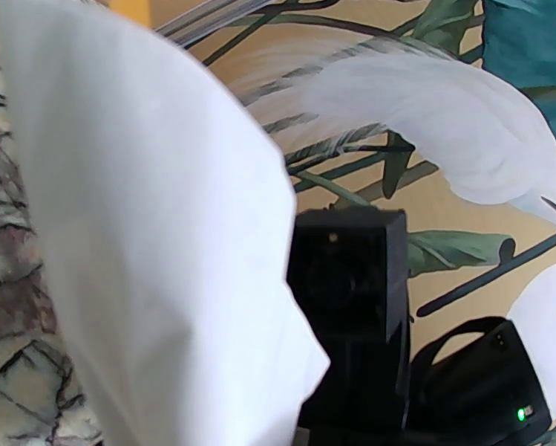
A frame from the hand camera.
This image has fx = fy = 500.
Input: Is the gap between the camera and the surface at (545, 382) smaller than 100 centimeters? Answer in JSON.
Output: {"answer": true}
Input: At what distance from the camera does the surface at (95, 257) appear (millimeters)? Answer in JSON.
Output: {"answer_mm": 67}
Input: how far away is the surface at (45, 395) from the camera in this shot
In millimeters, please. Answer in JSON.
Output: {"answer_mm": 252}
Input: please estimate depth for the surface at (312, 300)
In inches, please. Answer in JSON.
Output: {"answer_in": 6.7}
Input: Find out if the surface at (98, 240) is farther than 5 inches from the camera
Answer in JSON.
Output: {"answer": false}
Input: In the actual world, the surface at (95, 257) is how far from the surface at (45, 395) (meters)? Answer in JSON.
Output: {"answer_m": 0.233}
